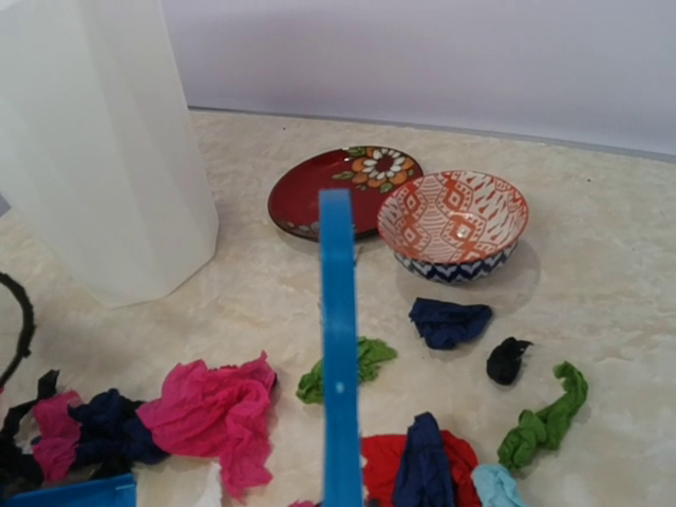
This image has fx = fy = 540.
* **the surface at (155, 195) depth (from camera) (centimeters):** 44
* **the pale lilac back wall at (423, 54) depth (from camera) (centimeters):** 60
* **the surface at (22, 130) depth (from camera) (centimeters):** 35
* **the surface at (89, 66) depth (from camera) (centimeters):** 35
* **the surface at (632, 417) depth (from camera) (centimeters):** 31
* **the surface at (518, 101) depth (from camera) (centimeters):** 58
